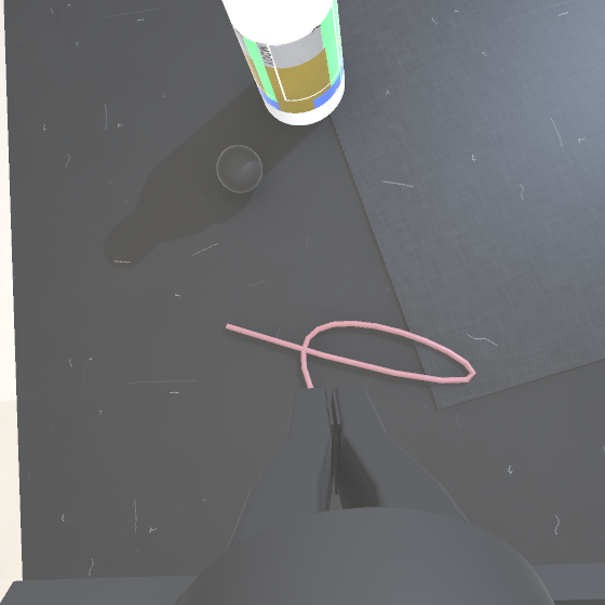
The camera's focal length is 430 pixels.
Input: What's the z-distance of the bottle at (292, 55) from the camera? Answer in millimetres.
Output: 234
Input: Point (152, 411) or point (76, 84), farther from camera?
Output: point (76, 84)
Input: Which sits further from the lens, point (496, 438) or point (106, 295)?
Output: point (106, 295)
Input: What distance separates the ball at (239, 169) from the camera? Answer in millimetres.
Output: 275
